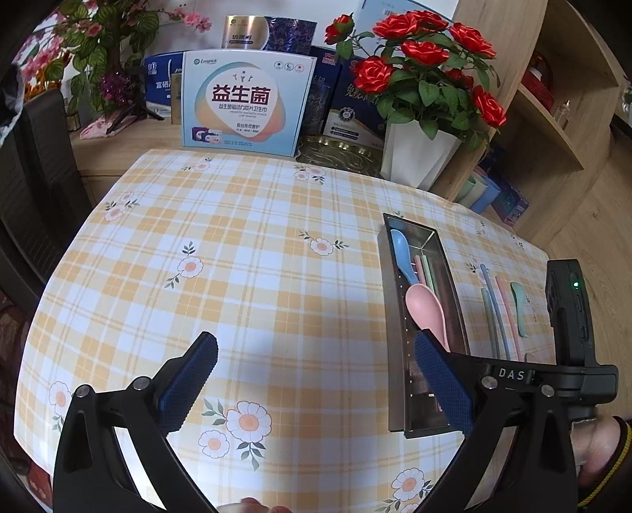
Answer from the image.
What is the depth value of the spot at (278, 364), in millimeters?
211 millimeters from the camera.
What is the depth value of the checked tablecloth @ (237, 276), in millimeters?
259 millimeters from the camera.
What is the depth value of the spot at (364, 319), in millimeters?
264 millimeters from the camera.
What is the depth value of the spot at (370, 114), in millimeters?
578 millimeters from the camera.
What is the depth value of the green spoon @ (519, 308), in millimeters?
335 millimeters from the camera.
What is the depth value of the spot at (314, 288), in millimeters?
274 millimeters from the camera.
